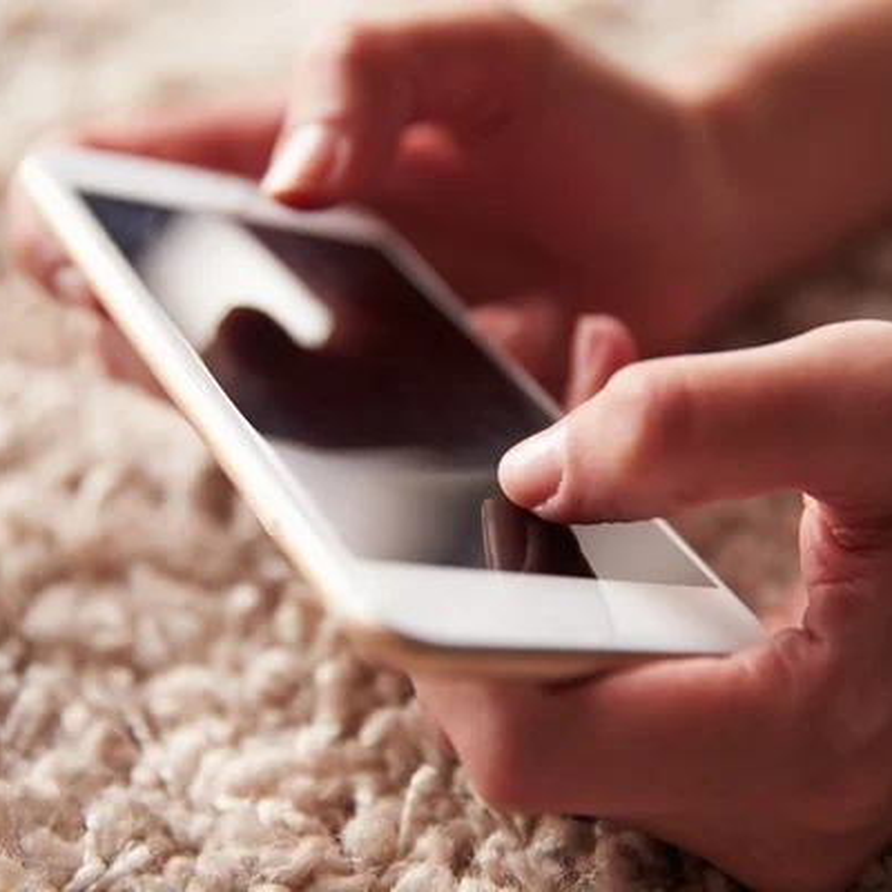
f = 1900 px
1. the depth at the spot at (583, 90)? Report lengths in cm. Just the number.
37.7
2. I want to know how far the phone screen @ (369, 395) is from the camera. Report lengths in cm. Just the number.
30.6
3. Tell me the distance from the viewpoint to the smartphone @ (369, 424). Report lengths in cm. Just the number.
29.5
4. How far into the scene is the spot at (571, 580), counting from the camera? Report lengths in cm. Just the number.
26.3
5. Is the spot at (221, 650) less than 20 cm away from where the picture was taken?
nope
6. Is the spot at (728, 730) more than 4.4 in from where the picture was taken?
yep
